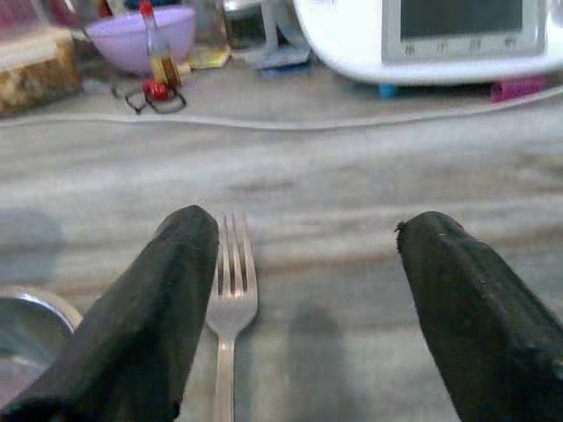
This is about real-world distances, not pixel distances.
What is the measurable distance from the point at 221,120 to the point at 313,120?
0.085m

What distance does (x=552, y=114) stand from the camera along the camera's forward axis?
0.854 ft

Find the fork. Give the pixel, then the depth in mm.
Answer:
[231, 294], 163 mm

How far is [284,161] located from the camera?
0.835 feet

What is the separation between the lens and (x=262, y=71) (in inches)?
16.51

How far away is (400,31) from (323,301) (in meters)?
0.248

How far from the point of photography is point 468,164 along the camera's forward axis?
0.734ft

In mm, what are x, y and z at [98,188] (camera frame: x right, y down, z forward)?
(-130, -13, 256)

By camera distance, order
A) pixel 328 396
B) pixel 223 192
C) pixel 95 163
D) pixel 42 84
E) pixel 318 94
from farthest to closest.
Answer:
pixel 42 84, pixel 318 94, pixel 95 163, pixel 223 192, pixel 328 396

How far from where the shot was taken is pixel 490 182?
0.206 metres

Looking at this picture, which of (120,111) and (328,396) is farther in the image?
(120,111)

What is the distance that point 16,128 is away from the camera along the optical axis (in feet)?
1.239

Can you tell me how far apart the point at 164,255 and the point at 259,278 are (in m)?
0.101

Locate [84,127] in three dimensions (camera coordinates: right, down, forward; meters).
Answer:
(-0.196, -0.081, 0.358)

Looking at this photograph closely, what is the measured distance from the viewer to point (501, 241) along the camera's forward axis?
170 mm

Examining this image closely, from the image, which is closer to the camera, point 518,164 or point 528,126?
point 518,164

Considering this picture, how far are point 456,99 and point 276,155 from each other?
0.540 ft

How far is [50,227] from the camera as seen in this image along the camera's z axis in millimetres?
225
